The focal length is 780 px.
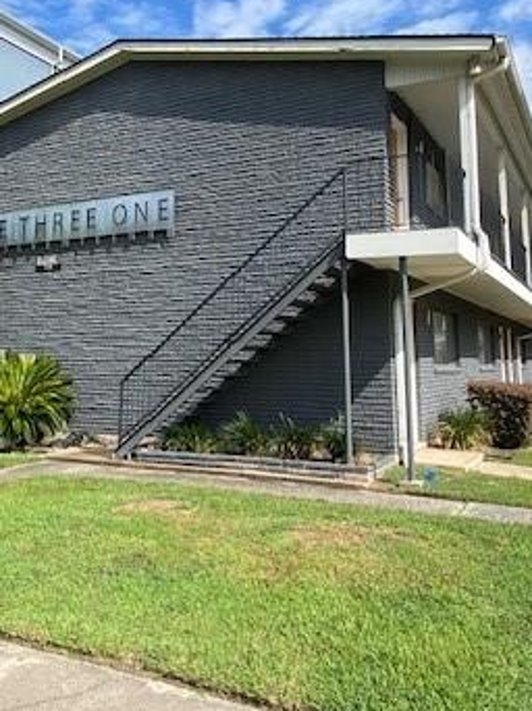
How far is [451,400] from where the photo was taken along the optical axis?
48.6 feet

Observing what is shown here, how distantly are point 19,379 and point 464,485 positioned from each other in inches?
277

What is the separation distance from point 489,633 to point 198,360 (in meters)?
8.43

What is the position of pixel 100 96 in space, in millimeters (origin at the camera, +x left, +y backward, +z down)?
(3039, -13871, -4762)

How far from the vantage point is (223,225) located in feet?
41.1

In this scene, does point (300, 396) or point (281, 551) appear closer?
point (281, 551)

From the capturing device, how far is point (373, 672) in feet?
13.1

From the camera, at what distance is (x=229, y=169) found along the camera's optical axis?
12504 mm

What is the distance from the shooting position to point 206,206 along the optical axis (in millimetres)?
12695

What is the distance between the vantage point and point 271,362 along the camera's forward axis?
12085 mm

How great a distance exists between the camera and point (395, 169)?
1201cm

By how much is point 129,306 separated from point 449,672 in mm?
10123

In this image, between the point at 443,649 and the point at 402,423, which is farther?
the point at 402,423

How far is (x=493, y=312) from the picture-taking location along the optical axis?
63.7ft

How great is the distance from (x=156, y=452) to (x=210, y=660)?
7512 millimetres

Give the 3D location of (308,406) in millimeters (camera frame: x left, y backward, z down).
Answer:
(-620, -11796, 721)

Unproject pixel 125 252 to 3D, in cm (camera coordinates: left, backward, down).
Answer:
(245, -1344, -181)

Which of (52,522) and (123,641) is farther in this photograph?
(52,522)

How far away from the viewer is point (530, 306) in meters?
17.5

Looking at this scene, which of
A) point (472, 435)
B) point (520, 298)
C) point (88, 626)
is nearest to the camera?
point (88, 626)

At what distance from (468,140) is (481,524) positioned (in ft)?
19.0

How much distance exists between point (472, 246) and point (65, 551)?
6.99m

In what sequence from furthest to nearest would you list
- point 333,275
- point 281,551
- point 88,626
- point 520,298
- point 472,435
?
point 520,298
point 472,435
point 333,275
point 281,551
point 88,626
